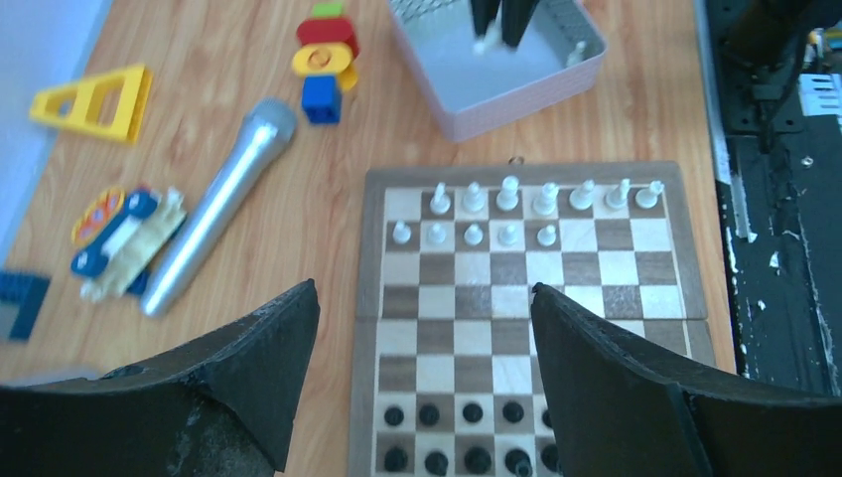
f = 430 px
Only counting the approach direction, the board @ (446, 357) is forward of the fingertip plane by 68 millimeters.
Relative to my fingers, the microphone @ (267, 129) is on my left.
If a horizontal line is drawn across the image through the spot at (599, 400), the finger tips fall above it.
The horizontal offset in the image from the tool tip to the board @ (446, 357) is 16 millimeters to the right.
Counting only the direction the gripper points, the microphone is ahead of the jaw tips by 264 millimeters.
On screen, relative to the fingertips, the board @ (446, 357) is lower.
